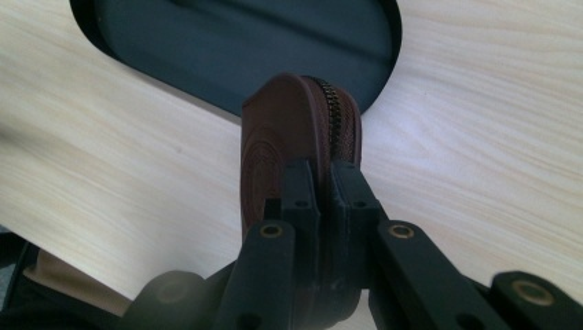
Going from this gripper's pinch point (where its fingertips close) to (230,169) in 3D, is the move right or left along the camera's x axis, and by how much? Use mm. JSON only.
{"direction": "left", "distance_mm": 64}

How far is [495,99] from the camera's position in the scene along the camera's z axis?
0.799 ft

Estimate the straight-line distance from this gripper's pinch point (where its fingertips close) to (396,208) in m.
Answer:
0.166

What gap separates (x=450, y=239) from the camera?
0.816 feet

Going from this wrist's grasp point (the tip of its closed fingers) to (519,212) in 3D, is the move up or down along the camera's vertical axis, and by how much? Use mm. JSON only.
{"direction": "down", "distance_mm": 33}

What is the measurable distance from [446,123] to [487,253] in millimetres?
113

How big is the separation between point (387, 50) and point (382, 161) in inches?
3.70

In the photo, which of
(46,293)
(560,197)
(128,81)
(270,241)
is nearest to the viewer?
(270,241)

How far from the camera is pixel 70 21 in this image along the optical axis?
294mm

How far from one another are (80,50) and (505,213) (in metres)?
0.416

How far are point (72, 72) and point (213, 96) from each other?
15.1 centimetres

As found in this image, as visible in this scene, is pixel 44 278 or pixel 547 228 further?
pixel 44 278

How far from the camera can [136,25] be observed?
11.14 inches

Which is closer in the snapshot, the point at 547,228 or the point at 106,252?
the point at 547,228

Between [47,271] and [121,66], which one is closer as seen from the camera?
[121,66]

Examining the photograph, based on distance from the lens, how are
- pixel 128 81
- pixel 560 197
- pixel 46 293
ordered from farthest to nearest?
pixel 46 293 → pixel 128 81 → pixel 560 197

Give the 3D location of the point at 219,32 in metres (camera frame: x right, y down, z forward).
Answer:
(-0.065, -0.121, 0.271)

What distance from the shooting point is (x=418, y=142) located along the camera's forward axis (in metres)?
0.252

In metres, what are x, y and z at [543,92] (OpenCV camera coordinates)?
(0.204, -0.058, 0.239)

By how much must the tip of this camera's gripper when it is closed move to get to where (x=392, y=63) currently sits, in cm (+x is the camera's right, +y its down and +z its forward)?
(7.5, -9.0, 13.3)

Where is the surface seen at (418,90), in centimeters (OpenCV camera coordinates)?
(10.8, -6.3, 25.1)

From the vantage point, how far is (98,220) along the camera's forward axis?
0.951 feet

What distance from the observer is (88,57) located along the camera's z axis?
0.291m

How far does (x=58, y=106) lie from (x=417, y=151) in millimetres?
345

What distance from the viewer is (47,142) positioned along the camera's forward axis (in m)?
0.297

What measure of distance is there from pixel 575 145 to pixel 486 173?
0.229ft

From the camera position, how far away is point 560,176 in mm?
238
